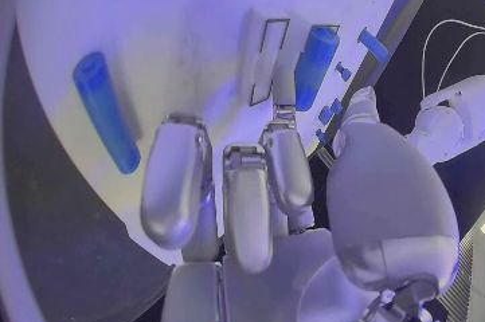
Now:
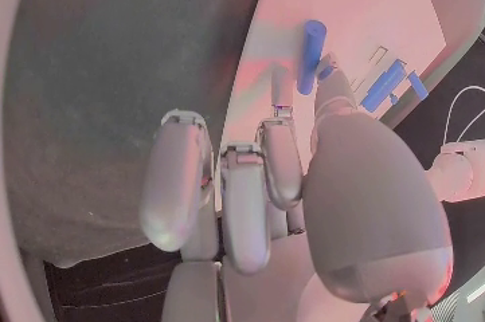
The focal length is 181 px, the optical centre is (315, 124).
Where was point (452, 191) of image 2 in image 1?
[444, 151]
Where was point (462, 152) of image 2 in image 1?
[446, 101]
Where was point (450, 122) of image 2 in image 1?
[426, 68]
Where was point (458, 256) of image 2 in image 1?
[464, 197]
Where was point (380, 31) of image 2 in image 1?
[270, 2]
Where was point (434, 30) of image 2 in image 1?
out of view
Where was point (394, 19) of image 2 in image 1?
out of view
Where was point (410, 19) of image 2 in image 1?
out of view
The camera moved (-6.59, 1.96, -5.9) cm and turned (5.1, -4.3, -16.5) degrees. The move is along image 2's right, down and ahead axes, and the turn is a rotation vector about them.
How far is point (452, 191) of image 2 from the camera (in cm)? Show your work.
Match in image 1: (444, 151)
Lens distortion: too large to triangulate
Depth ≈ 30.8 cm
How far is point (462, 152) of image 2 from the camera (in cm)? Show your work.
Match in image 1: (446, 101)
Lens distortion: too large to triangulate
Depth ≈ 32.2 cm
